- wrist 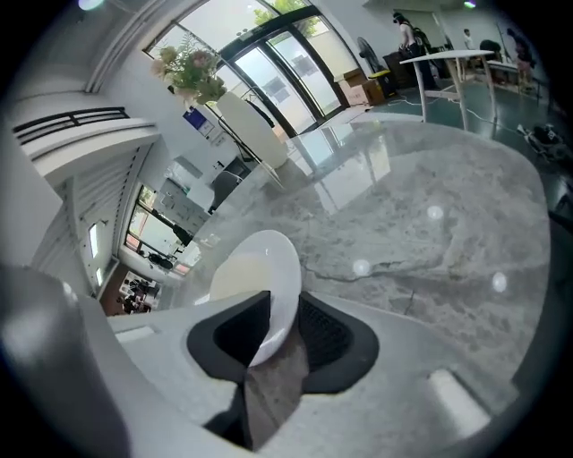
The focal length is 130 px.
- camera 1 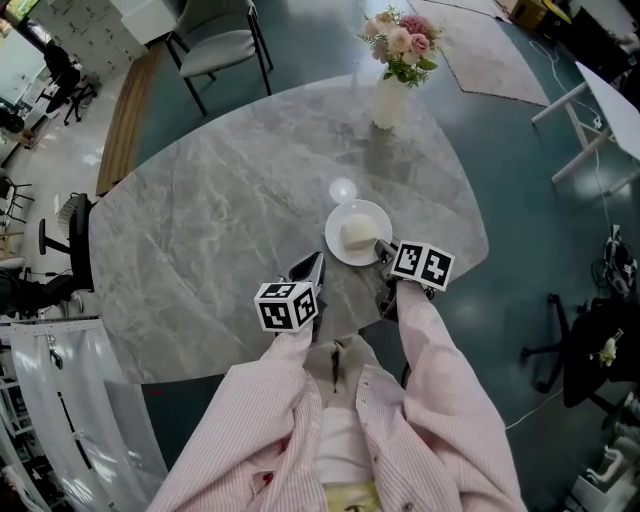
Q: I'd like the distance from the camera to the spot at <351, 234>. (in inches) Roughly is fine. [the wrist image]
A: 4in
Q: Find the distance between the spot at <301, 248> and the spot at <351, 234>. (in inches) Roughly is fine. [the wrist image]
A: 2in
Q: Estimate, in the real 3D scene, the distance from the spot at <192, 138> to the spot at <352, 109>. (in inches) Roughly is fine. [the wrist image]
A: 139in
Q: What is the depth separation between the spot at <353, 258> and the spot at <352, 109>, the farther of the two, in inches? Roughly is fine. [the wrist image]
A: 85in
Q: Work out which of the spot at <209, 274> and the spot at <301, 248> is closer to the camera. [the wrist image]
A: The spot at <301, 248>
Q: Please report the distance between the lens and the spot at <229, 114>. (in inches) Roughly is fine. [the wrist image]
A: 10in
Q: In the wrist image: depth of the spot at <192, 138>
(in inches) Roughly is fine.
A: 87in
